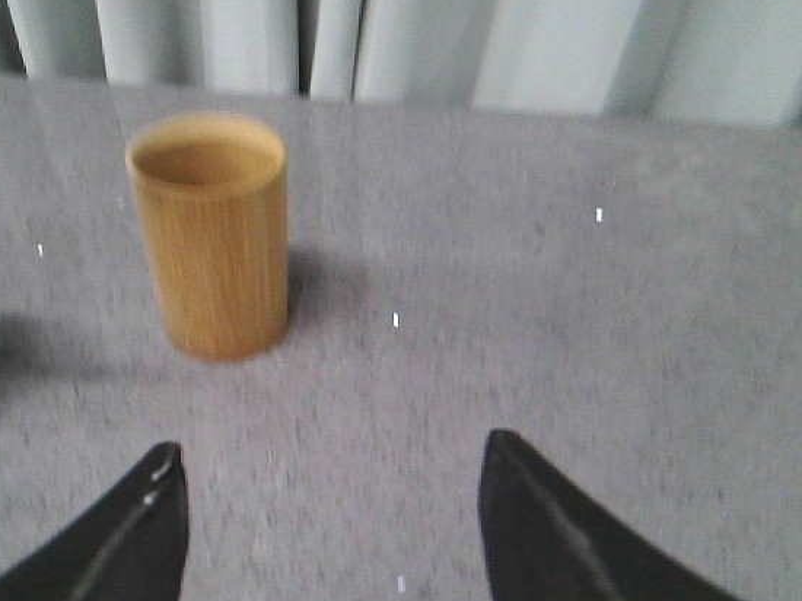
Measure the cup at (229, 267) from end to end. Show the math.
Physical span ≈ 14.2 cm
Endpoints: (196, 113), (249, 354)
Span in pixels = sqrt((249 - 196)^2 + (354 - 113)^2) = 247 px
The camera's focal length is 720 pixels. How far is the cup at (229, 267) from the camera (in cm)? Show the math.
Depth = focal length * physical span / span in pixels = 720 * 14.2 / 247 = 41.4 cm
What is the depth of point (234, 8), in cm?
65.0
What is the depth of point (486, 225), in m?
0.55
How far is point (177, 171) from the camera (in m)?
0.40
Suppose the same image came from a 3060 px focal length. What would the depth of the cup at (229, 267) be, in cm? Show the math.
Depth = focal length * physical span / span in pixels = 3060 * 14.2 / 247 = 175.9 cm
